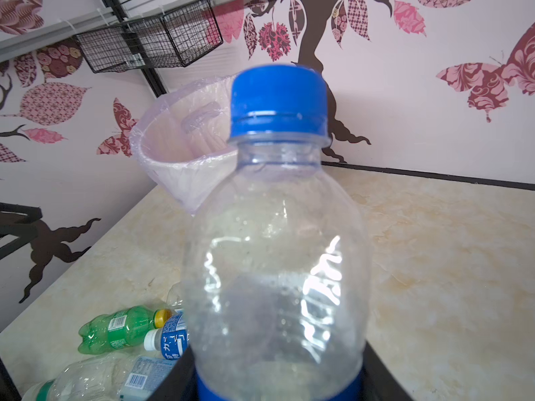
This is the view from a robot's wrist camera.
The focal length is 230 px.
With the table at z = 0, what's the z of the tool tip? Approx. 31.4 cm
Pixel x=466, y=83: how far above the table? Approx. 17.5 cm
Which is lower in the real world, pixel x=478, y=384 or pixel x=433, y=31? Pixel x=478, y=384
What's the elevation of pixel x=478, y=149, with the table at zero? Approx. 4.7 cm
